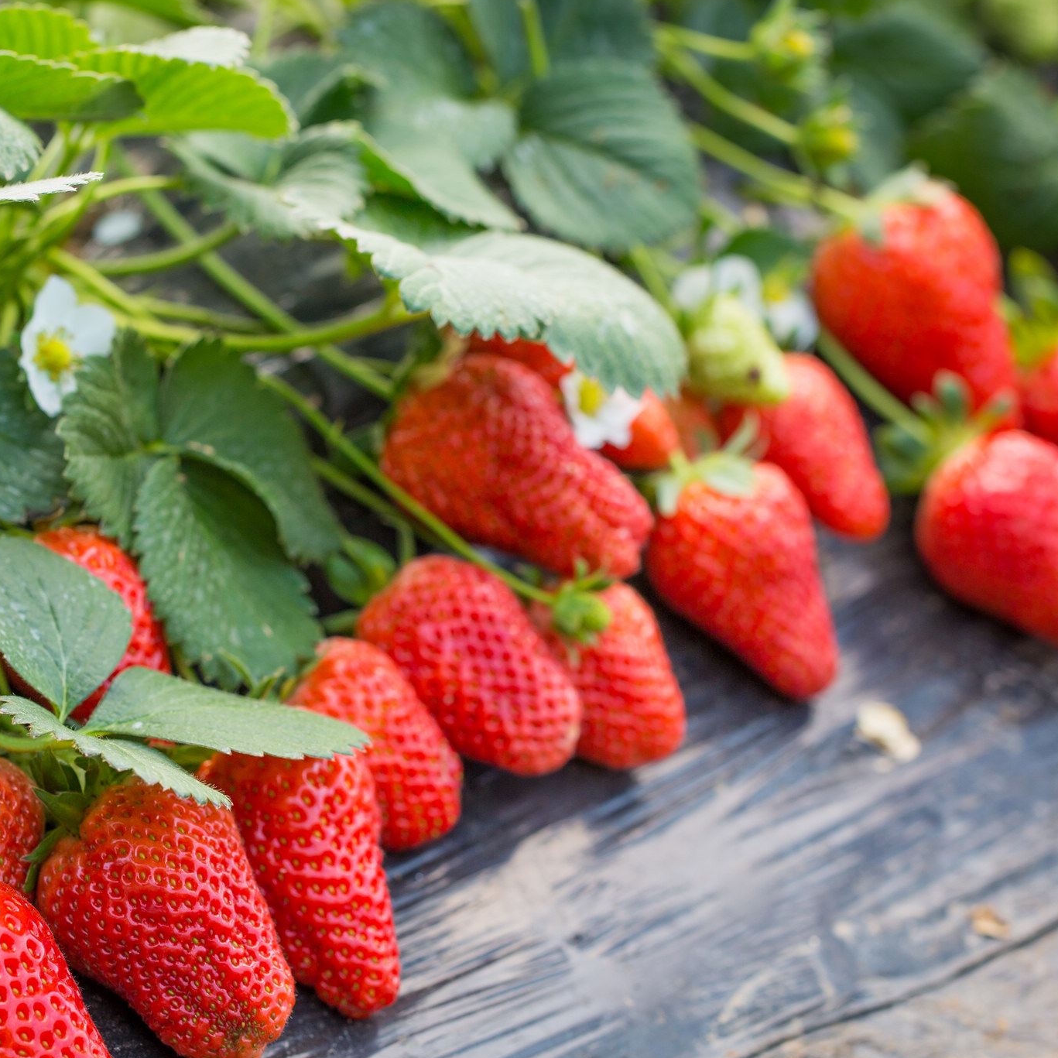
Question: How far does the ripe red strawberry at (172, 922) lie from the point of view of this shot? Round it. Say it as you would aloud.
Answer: Twenty-seven centimetres.

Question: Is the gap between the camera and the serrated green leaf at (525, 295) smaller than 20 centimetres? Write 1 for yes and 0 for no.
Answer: 0

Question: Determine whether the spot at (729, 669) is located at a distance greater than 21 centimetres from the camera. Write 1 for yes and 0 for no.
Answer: 1

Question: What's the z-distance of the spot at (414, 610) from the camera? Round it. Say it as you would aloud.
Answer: Thirty-four centimetres.

